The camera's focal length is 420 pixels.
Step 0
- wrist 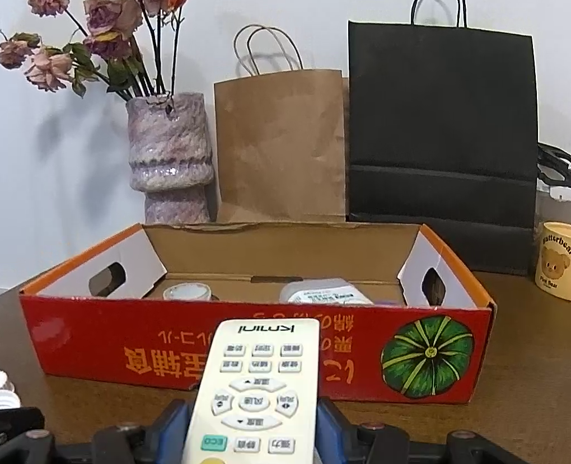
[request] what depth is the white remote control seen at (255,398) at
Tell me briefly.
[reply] The white remote control seen at (255,398) sits about 132 millimetres away.
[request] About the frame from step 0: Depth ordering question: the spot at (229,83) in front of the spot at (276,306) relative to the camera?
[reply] nope
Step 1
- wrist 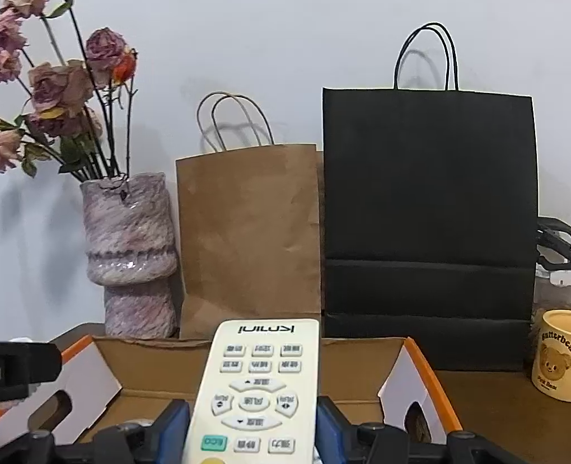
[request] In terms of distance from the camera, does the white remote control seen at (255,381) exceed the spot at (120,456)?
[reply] yep
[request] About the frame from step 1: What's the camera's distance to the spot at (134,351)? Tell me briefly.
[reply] Looks like 402 millimetres.
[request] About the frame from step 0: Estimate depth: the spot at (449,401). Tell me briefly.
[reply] 246 millimetres, roughly.
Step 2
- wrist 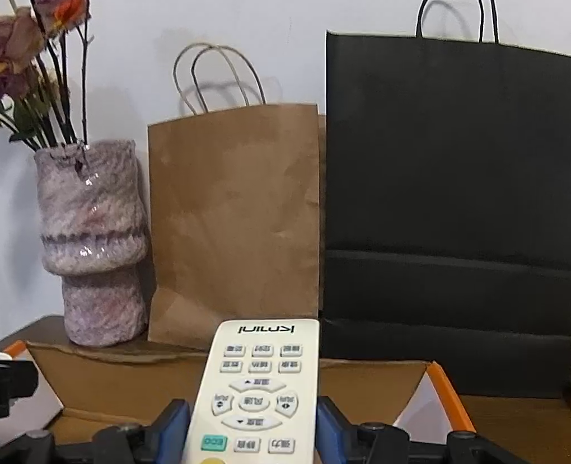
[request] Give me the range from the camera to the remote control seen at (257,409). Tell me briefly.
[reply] Estimated at 129 millimetres.
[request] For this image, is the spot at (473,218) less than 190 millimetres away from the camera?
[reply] nope
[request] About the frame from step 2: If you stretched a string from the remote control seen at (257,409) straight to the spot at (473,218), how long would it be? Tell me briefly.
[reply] About 283 millimetres apart.
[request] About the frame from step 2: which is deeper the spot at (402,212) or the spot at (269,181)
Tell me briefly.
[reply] That's the spot at (269,181).
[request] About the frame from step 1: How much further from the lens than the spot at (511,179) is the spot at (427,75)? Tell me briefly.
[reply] Around 115 millimetres, I think.
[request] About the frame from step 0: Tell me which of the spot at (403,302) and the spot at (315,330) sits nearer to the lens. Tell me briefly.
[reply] Closer: the spot at (315,330)
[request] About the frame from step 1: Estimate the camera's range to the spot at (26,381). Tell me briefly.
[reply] Around 108 millimetres.
